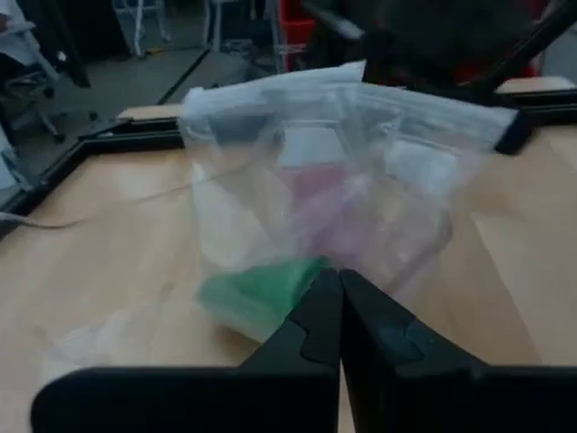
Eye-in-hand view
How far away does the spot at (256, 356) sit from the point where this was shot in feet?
I'd say 0.2ft.
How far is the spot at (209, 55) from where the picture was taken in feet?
12.7ft, roughly.
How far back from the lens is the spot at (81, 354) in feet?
It's 0.9ft away.
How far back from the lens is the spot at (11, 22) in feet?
7.8ft or so.
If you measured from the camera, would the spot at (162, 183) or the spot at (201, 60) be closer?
The spot at (162, 183), by the look of it.
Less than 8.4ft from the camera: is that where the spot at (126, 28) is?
no
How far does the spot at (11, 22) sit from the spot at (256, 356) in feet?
Estimated: 10.1ft.
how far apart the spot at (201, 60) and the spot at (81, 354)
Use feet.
Estimated: 13.0ft.
